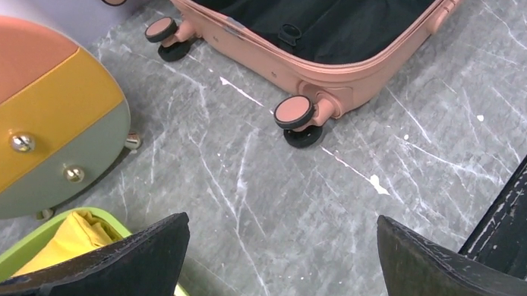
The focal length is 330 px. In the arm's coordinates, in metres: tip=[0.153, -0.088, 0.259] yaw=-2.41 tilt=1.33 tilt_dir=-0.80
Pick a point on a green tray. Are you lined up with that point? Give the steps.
Green tray: at (16, 256)
Spot straight below the gripper: (319, 284)
Gap right in the picture ~ -0.325 m
Gap up in the picture ~ 0.019 m
Picture right, in the arm's axes = (cos(yaw), sin(yaw)) = (cos(-2.41), sin(-2.41)) = (-0.744, -0.668)
Picture up, in the arm's axes = (-sin(yaw), cos(yaw)) = (0.668, -0.744)
Move = gap right * picture right + gap up * picture up = -0.325 * (-0.744, -0.668) + 0.019 * (0.668, -0.744) = (0.254, 0.203) m
Target = tip + move = (0.153, -0.088) + (0.254, 0.203) = (0.407, 0.115) m
Length of the move = sqrt(0.254**2 + 0.203**2) = 0.325 m
Lined up (within 0.02 m)? 0.325 >= 0.02, so no
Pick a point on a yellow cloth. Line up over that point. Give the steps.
Yellow cloth: at (85, 233)
Spot straight below the gripper: (319, 284)
Gap right in the picture ~ -0.228 m
Gap up in the picture ~ 0.037 m
Picture right, in the arm's axes = (cos(yaw), sin(yaw)) = (cos(-2.41), sin(-2.41)) = (-0.744, -0.668)
Picture up, in the arm's axes = (-sin(yaw), cos(yaw)) = (0.668, -0.744)
Move = gap right * picture right + gap up * picture up = -0.228 * (-0.744, -0.668) + 0.037 * (0.668, -0.744) = (0.194, 0.125) m
Target = tip + move = (0.153, -0.088) + (0.194, 0.125) = (0.347, 0.037) m
Length of the move = sqrt(0.194**2 + 0.125**2) = 0.231 m
Lined up to begin with (within 0.02 m)? 0.231 >= 0.02, so no
